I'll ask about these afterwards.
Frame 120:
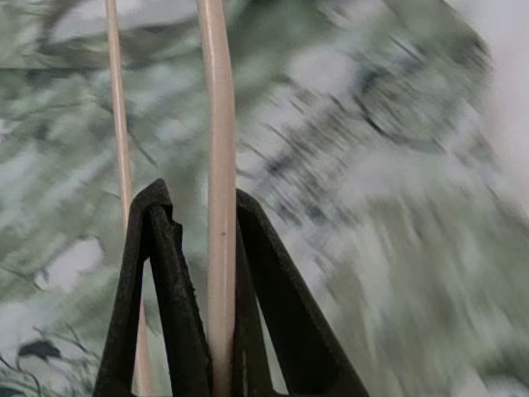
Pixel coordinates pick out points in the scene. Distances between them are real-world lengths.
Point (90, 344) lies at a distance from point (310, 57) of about 18.7 cm.
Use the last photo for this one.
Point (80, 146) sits 36.1 cm from the camera.
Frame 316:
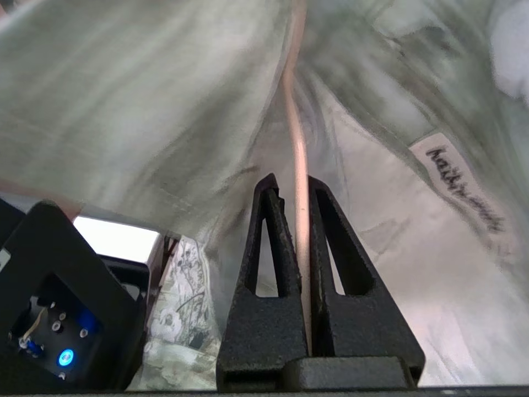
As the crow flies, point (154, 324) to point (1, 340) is 19.6 cm.
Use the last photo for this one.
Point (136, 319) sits 43.8 cm from the camera.
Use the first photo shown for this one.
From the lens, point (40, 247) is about 33.9 cm away.
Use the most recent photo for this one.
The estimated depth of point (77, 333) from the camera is 44.7 cm.
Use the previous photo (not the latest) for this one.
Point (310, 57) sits 33.9 cm from the camera.
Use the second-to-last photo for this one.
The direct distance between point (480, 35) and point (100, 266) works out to 21.5 cm.
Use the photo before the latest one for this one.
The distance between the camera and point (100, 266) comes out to 32.3 cm.
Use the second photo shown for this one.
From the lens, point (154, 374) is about 38.9 cm away.
